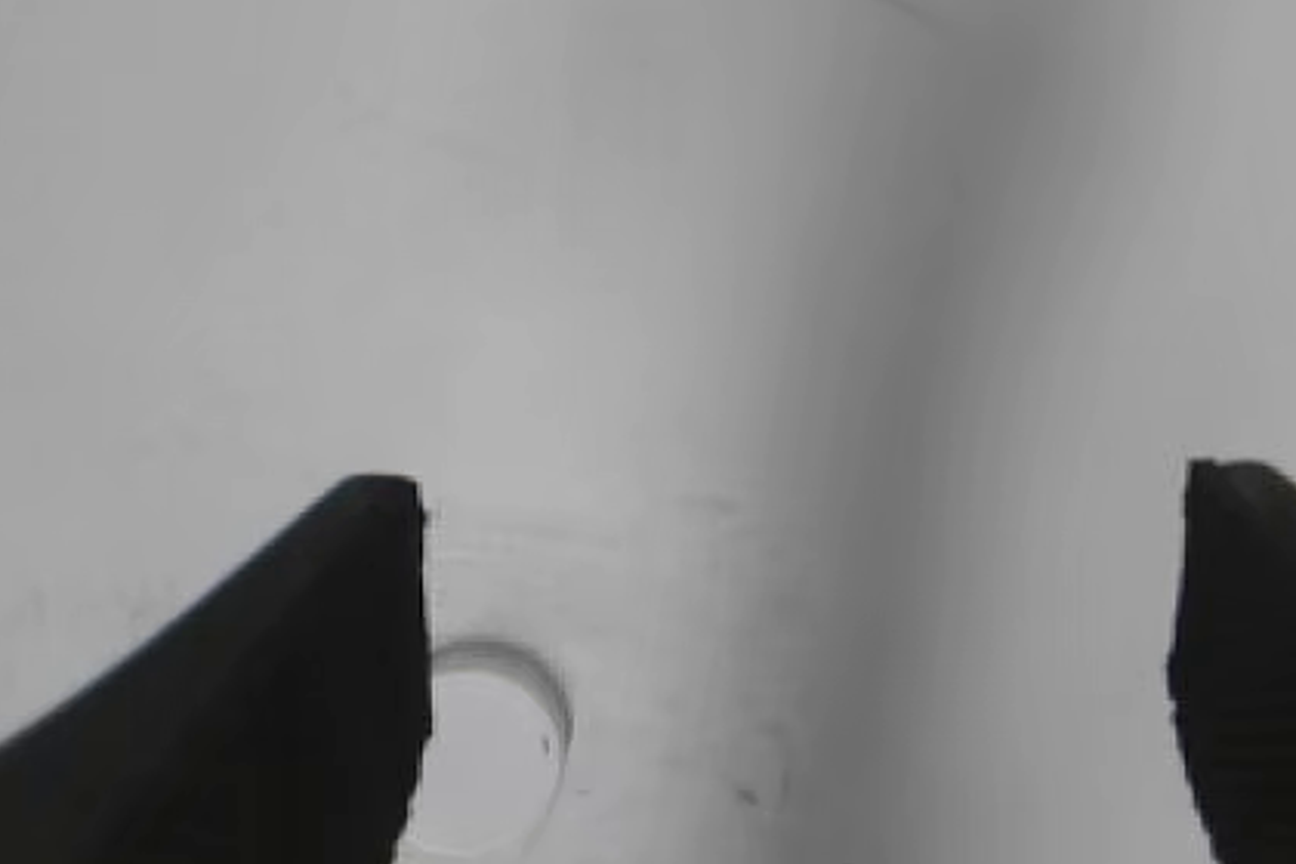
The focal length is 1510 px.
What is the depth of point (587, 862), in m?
0.32
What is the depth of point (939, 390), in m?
0.32
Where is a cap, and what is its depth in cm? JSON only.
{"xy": [489, 748], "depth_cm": 31.6}
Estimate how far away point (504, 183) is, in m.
0.31
